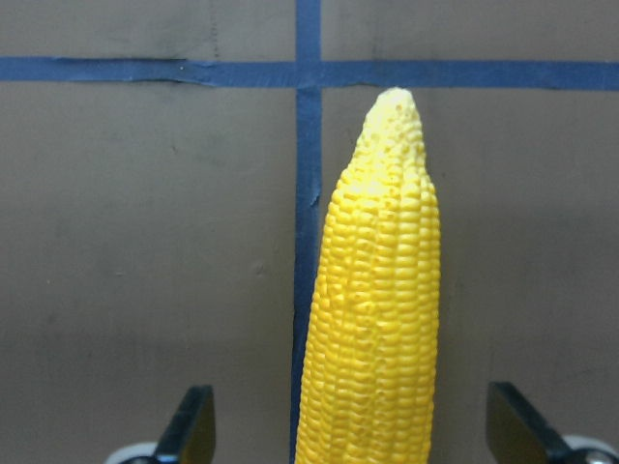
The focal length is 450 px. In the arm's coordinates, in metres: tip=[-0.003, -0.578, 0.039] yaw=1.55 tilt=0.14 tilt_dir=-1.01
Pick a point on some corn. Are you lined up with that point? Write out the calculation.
Corn: at (370, 348)
Where the gripper would land: (346, 394)
Error right in the image ≈ 0.009 m
Error up in the image ≈ 0.020 m
Image right, in the arm's axes = (cos(yaw), sin(yaw)) = (cos(1.55), sin(1.55)) = (0.021, 1.000)
Image up, in the arm's axes = (-sin(yaw), cos(yaw)) = (-1.000, 0.021)
Move = error right × image right + error up × image up = 0.009 × (0.021, 1.000) + 0.020 × (-1.000, 0.021) = (-0.020, 0.009) m
Target = tip + move = (-0.003, -0.578) + (-0.020, 0.009) = (-0.023, -0.569) m
Distance to move = √((-0.020)² + 0.009²) = 0.022 m
Lined up (within 0.02 m)? 0.022 ≥ 0.02, so no
